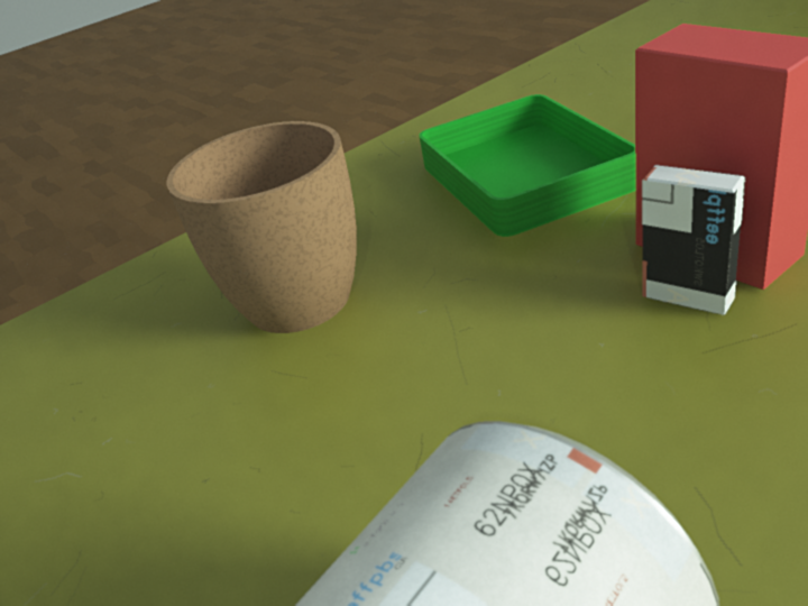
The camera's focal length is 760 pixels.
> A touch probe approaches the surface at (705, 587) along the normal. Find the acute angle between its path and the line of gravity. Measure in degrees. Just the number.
69
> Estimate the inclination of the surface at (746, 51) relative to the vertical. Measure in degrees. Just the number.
90
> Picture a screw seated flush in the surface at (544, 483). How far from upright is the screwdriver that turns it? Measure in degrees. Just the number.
6
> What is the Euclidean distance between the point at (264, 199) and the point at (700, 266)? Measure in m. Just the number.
0.17
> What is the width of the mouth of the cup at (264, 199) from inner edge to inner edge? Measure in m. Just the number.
0.07
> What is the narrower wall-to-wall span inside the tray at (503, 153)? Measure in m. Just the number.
0.08
